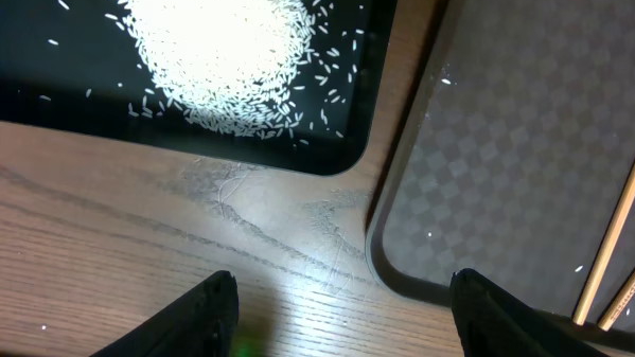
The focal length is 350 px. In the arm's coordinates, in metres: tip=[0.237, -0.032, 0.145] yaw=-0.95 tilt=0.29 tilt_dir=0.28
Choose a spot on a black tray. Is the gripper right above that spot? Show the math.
Black tray: pixel (92, 60)
Where the gripper would land: (320, 181)
Gap right in the picture ≈ -0.145 m
Gap up in the picture ≈ 0.076 m
Picture right, in the arm's axes = (cos(yaw), sin(yaw)) = (cos(-0.95), sin(-0.95)) = (0.582, -0.813)
Picture up, in the arm's axes = (-sin(yaw), cos(yaw)) = (0.813, 0.582)
Move = gap right × picture right + gap up × picture up = -0.145 × (0.582, -0.813) + 0.076 × (0.813, 0.582) = (-0.023, 0.162) m
New position = tip + move = (0.237, -0.032) + (-0.023, 0.162) = (0.214, 0.130) m
Distance to move = √((-0.023)² + 0.162²) = 0.164 m
Lined up (within 0.02 m)? 0.164 ≥ 0.02, so no
